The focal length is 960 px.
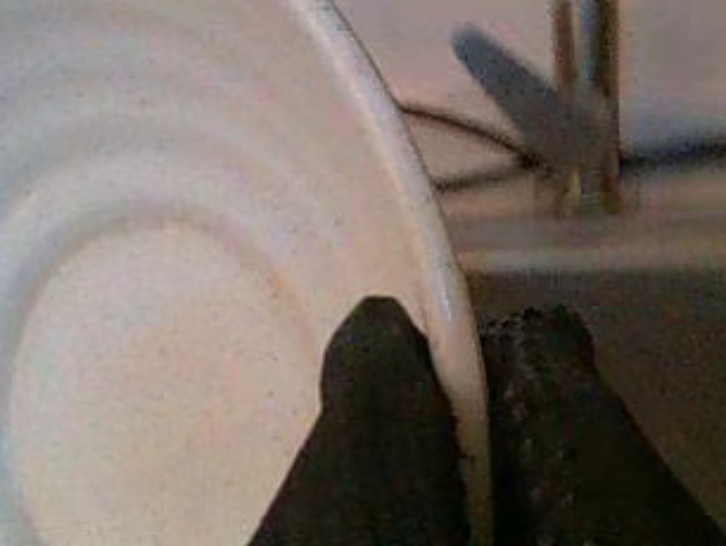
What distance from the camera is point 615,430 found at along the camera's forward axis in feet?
0.241

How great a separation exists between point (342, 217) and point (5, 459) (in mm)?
86

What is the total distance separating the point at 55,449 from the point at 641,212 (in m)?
0.307

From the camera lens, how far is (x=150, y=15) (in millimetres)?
130

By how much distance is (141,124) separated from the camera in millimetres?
143

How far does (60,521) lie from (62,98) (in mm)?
69

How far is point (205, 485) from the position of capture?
145 millimetres

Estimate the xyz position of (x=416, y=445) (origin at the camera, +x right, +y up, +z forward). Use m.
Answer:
(0.004, -0.013, 0.072)

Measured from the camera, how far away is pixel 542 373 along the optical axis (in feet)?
0.258

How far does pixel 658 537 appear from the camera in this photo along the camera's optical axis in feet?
0.214

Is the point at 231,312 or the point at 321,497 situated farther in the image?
the point at 231,312

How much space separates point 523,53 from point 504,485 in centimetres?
39.2

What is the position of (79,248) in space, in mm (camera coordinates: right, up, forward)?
(-46, 4, 157)

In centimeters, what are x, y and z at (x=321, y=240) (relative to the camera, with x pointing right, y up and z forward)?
(-0.5, 0.4, 12.3)

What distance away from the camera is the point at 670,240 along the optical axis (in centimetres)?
38.3

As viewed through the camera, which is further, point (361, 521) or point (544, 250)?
point (544, 250)

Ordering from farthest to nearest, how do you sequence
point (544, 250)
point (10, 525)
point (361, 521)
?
point (544, 250)
point (10, 525)
point (361, 521)

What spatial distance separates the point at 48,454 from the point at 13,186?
0.148 feet

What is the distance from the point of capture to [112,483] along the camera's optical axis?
0.155 metres

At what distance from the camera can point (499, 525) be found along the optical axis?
0.076 metres

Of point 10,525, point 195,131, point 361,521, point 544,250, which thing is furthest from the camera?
point 544,250

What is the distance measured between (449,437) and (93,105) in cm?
9.3
